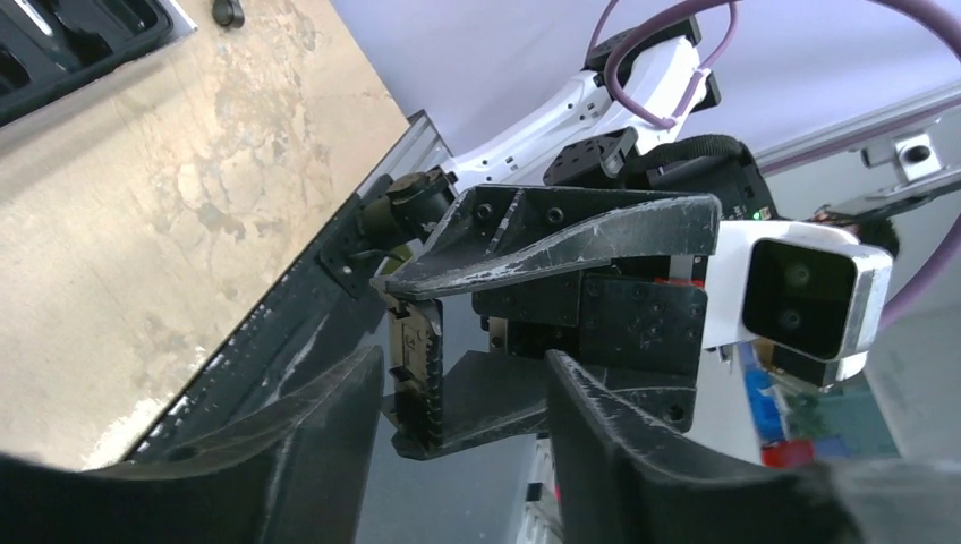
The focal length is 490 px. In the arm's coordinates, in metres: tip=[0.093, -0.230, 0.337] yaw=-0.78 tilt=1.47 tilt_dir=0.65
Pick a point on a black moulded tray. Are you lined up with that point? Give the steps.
Black moulded tray: at (68, 39)
Where the gripper would land, going straight down: (429, 364)
Gap right in the picture ≈ -0.113 m
Gap up in the picture ≈ 0.274 m
Picture right, in the arm's axes = (cos(yaw), sin(yaw)) = (cos(-0.78), sin(-0.78)) = (0.711, -0.703)
Picture up, in the arm's axes = (-sin(yaw), cos(yaw)) = (0.703, 0.711)
Move = gap right × picture right + gap up × picture up = -0.113 × (0.711, -0.703) + 0.274 × (0.703, 0.711) = (0.112, 0.274) m
Target = tip + move = (0.093, -0.230) + (0.112, 0.274) = (0.205, 0.044) m
Distance to move = √(0.112² + 0.274²) = 0.296 m
Lined up (within 0.02 m)? 0.296 ≥ 0.02, so no
